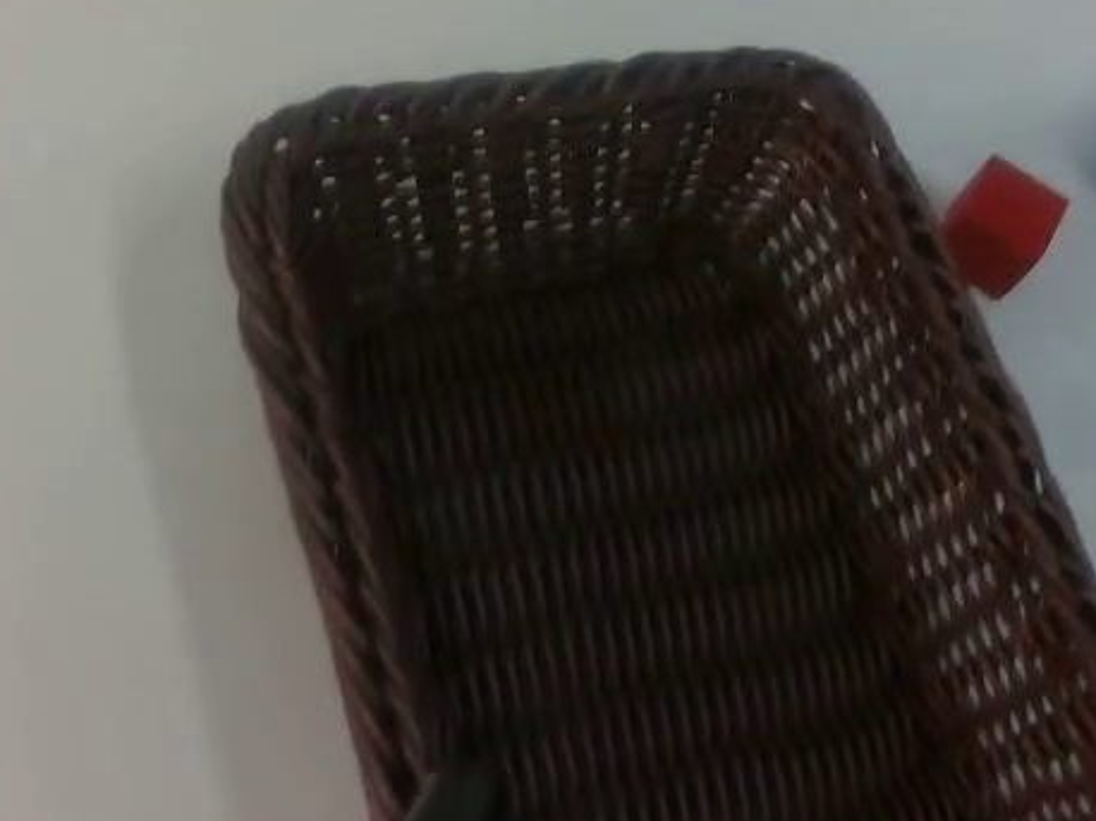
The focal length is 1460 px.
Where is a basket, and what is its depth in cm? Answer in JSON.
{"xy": [685, 525], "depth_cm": 42.0}
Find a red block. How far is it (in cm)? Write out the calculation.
Pixel: (1006, 214)
Edges: (955, 198), (1041, 256)
Span in pixels = √((1041 - 955)² + (256 - 198)²) = 104 px
True span ≈ 3.3 cm
Depth = focal length × true span / span in pixels = 1460 × 3.3 / 104 = 46.3 cm
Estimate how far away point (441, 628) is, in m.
0.393
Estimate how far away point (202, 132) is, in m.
0.450
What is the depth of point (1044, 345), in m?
0.491
